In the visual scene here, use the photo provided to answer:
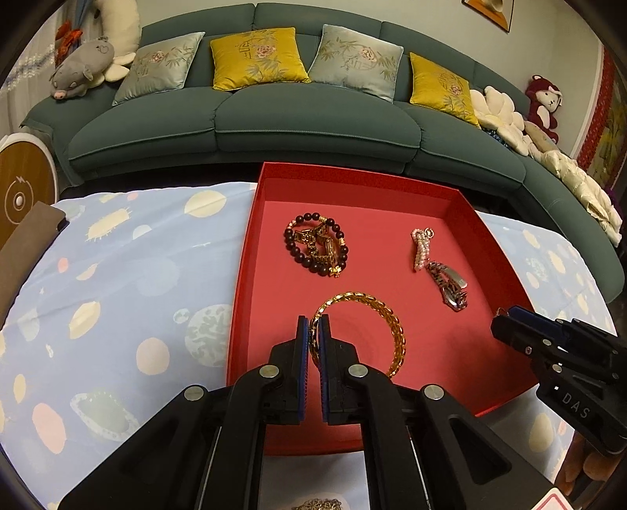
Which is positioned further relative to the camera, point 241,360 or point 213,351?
point 213,351

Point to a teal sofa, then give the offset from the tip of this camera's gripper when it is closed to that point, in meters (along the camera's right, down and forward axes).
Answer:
[243,118], offset (-0.221, -0.484, 0.502)

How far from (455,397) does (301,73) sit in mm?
1182

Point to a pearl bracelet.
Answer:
[421,243]

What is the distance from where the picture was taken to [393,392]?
0.220ft

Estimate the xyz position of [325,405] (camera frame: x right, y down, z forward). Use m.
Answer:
(0.004, 0.046, 0.070)

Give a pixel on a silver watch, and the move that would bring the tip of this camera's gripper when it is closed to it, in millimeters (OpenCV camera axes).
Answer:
[451,285], offset (130, -15, 75)

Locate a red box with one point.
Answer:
(502, 261)

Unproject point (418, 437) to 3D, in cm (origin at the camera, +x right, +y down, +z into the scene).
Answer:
(3.4, 5.6, 5.9)

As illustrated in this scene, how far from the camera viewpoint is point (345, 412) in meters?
0.066

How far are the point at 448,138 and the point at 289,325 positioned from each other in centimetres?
94.0

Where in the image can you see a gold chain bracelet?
(392, 318)

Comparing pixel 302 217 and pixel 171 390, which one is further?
pixel 302 217

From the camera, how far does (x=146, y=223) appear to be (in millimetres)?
219

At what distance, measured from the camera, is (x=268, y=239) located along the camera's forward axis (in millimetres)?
227

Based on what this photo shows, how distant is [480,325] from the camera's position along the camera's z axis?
0.192 meters

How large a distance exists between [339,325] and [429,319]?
0.083 metres

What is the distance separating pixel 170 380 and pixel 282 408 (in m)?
0.116

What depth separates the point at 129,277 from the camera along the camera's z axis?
17.4 cm

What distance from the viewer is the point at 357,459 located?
115 millimetres

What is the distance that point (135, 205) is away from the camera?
0.773 feet

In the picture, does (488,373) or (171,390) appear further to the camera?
(488,373)

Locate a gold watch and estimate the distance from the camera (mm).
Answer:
(318, 245), 227 mm
